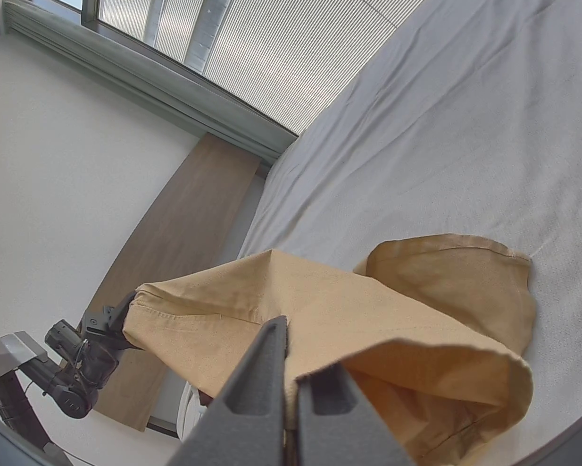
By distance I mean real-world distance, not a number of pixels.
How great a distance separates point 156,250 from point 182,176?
424mm

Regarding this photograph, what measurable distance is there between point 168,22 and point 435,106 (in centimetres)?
146.0

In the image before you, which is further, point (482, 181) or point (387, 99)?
point (387, 99)

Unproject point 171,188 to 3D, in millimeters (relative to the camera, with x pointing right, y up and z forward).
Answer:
(-609, 212, 1150)

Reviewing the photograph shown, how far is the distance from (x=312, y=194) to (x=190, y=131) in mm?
1123

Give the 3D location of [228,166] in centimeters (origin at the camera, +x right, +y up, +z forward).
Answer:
(-36.4, 37.8, 135.4)

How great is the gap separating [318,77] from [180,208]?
967mm

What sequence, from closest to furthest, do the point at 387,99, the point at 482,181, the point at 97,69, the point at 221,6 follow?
the point at 482,181 → the point at 387,99 → the point at 221,6 → the point at 97,69

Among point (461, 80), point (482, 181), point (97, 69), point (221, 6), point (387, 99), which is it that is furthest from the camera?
point (97, 69)

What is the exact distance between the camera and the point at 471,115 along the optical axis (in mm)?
270

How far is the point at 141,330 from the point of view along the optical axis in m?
0.269

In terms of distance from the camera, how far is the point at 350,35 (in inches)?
34.33

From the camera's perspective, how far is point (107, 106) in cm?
114.9

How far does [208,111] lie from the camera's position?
120.9cm

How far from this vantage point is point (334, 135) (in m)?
0.763

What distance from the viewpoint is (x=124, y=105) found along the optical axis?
1.212 m

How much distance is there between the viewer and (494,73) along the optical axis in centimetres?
24.2

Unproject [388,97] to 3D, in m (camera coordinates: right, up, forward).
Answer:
(0.251, 0.335, 0.531)

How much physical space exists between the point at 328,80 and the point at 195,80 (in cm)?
77.9

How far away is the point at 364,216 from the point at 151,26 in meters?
1.590

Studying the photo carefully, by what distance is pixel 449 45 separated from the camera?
363 mm

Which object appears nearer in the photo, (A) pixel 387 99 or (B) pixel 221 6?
(A) pixel 387 99
